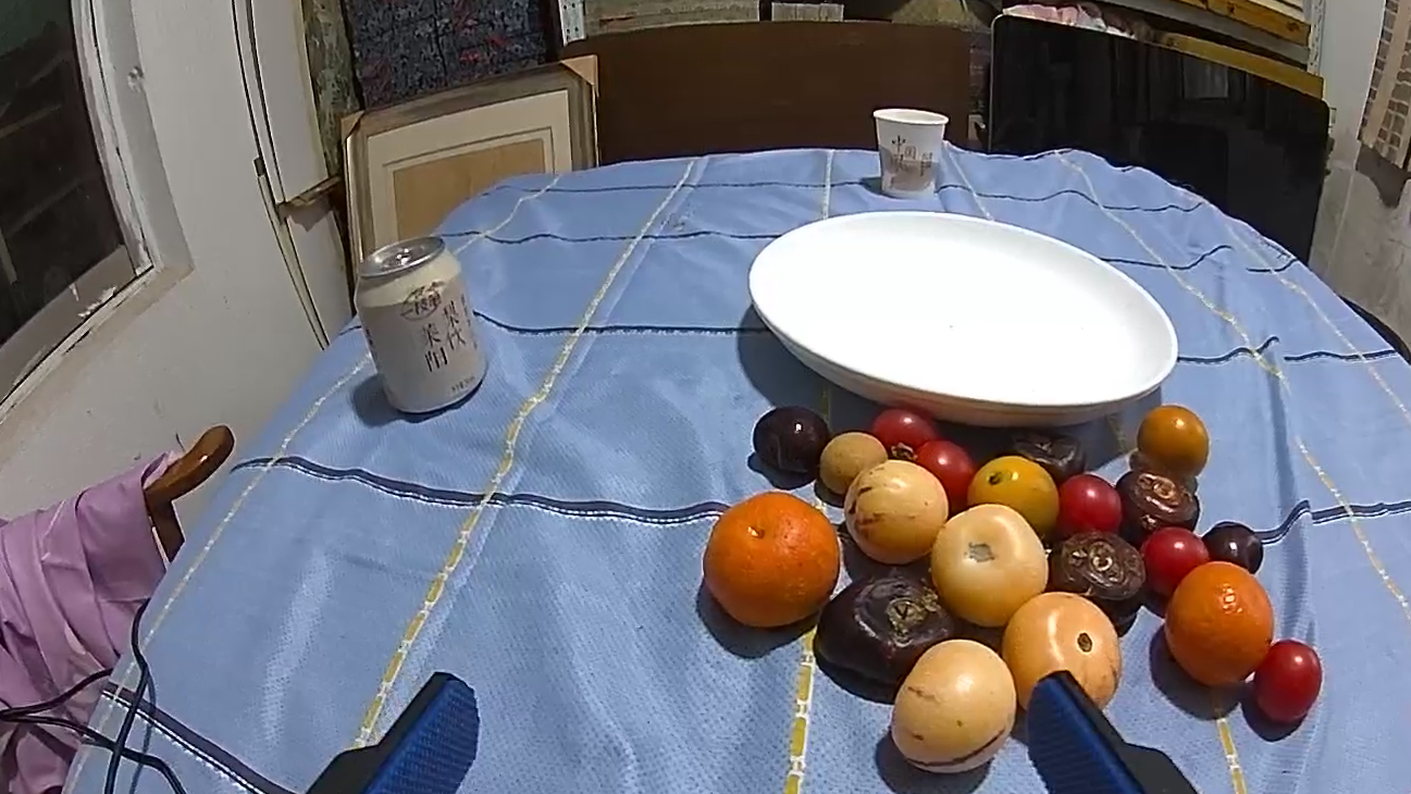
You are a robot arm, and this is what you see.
In top-left-origin pixel coordinates, would checking whether the y of the dark purple fruit at x=793, y=437 exceeds the y of the paper cup return true?

yes

Turn the image a quarter turn anticlockwise: which of the pale yellow fruit at x=956, y=697 or the dark purple fruit at x=793, y=437 is then nearer the left-hand edge?

the dark purple fruit

If the camera were focused on the paper cup, would switching to the dark purple fruit at x=793, y=437 mean focusing farther away?

no

